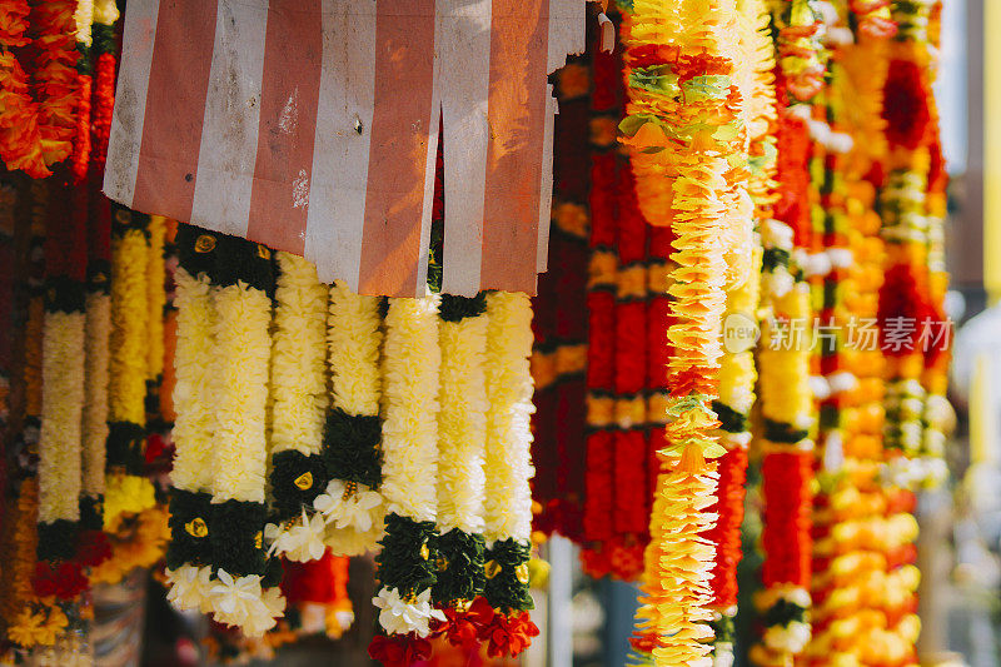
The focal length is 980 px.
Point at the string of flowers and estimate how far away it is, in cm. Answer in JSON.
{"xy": [599, 330], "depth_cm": 126.3}
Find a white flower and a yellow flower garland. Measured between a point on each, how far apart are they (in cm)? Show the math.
White flower: pixel (406, 612), depth ≈ 103.8 cm
Yellow flower garland: pixel (193, 384), depth ≈ 108.6 cm
Difference across the image ≈ 33.8 cm
Depth difference = 108.6 - 103.8 = 4.8 cm
Straight-line distance = sqrt(difference across the image^2 + depth difference^2) = sqrt(33.8^2 + 4.8^2) = 34.1 cm
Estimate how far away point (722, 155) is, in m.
0.986
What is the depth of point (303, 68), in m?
1.064
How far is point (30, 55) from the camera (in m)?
1.080
